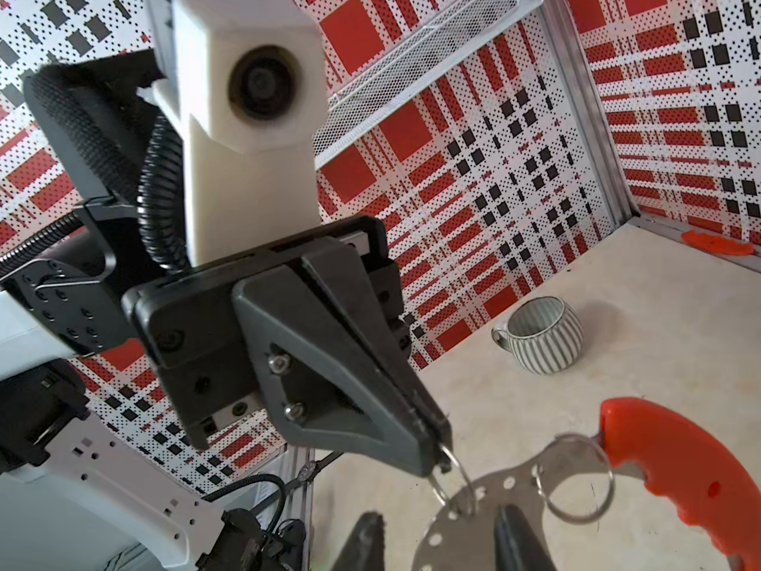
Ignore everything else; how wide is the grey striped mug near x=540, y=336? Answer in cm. ~9.7 cm
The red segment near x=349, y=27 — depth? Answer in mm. ~586 mm
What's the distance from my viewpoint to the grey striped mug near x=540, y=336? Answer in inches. ~20.6 in
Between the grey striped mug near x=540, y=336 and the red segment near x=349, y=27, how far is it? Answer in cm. ~49.9 cm
